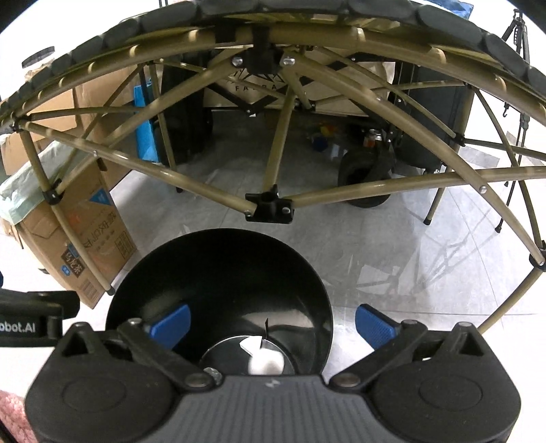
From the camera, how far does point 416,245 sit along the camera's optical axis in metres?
0.641

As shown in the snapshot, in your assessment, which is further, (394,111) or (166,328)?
(394,111)

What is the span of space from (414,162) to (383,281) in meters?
0.491

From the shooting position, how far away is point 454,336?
2.73 inches

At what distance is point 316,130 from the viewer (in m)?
1.053

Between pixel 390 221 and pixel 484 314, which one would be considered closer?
pixel 484 314

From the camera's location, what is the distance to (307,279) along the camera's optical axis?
0.846 feet

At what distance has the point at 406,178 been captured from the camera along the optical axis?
0.206 m

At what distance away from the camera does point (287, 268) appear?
0.282m

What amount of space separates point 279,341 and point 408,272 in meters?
0.375

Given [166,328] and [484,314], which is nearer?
[166,328]

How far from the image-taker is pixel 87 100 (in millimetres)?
570

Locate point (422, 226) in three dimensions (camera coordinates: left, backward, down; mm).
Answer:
(-463, -697, -63)

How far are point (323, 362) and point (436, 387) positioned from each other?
0.146 m

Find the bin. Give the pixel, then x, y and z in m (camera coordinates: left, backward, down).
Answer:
[218,273], at (0.073, -0.326, 0.035)

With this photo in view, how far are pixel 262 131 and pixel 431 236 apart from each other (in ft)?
2.928

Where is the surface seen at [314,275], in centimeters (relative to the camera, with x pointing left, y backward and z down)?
(-3.8, -24.3, 2.8)

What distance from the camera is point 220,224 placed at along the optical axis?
70.3cm
